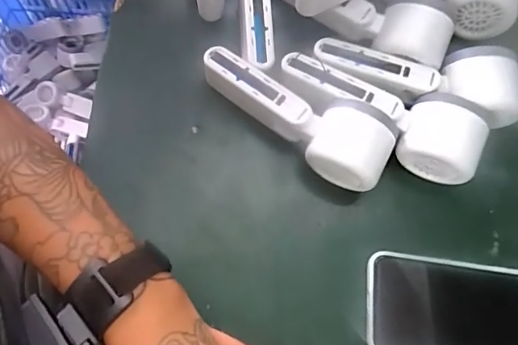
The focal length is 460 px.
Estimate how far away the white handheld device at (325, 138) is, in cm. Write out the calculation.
Edges: (204, 69), (395, 145)
Physical span ≈ 16.8 cm
Span in pixels = √((395 - 204)² + (145 - 69)²) = 206 px
Depth = focal length · physical span / span in pixels = 460 · 16.8 / 206 = 37.5 cm
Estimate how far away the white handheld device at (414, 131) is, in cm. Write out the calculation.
Edges: (281, 82), (485, 145)
Physical span ≈ 17.6 cm
Span in pixels = √((485 - 281)² + (145 - 82)²) = 214 px
Depth = focal length · physical span / span in pixels = 460 · 17.6 / 214 = 37.8 cm
